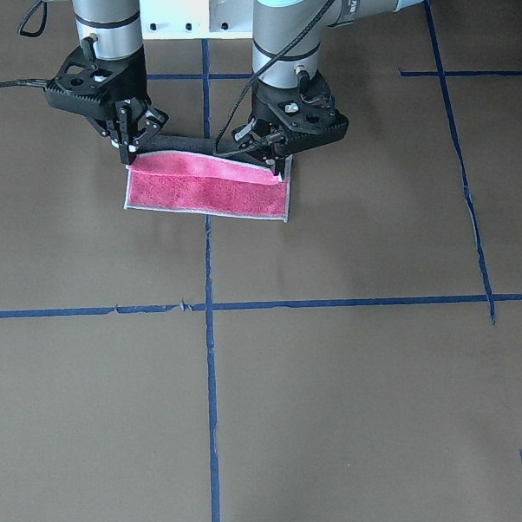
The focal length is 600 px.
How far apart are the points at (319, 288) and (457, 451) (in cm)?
27.6
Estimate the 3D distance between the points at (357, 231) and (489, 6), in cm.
52.7
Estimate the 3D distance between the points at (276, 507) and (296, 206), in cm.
41.4
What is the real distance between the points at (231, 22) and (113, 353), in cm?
58.4
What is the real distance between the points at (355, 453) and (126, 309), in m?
0.358
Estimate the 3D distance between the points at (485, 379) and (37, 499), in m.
0.595
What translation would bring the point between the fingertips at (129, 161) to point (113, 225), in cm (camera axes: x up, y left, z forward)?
-9.2, 2.7, 1.6
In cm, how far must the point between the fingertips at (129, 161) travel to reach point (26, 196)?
16.7
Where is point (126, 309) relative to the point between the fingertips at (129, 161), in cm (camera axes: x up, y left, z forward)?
-20.8, -0.3, -3.7
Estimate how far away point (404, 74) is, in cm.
101.6
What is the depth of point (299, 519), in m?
0.727
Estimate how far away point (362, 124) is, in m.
0.973
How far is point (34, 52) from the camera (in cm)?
100.3
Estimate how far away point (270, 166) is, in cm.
85.9
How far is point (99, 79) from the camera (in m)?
0.694
